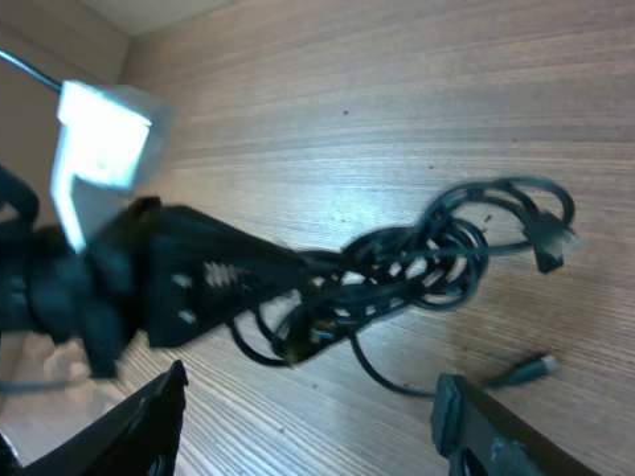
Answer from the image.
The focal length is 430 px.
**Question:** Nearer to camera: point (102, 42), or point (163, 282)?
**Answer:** Point (163, 282).

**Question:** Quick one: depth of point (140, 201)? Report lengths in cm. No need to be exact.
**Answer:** Roughly 25 centimeters.

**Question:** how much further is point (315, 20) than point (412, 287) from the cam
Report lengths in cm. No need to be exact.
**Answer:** Roughly 29 centimeters.

